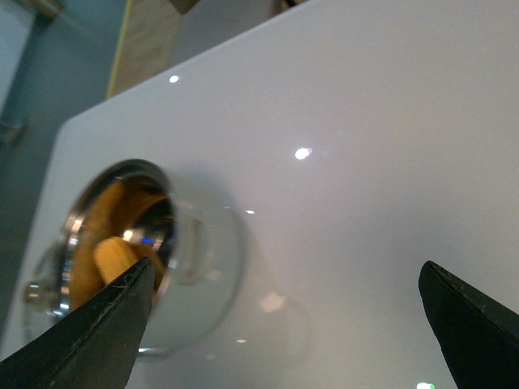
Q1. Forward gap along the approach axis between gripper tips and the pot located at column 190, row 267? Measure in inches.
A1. approximately 7.2 in

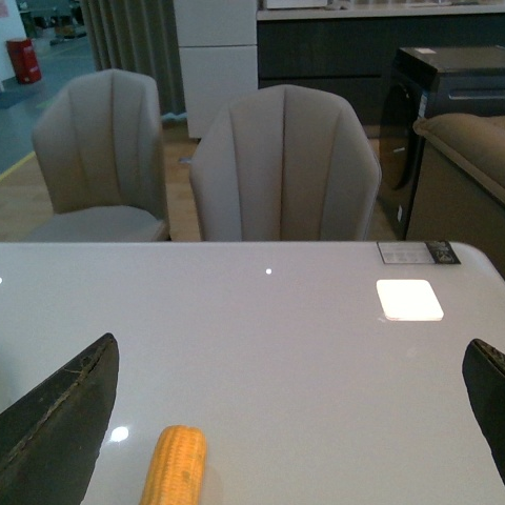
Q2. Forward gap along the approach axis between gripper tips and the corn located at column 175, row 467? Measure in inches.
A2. approximately 6.0 in

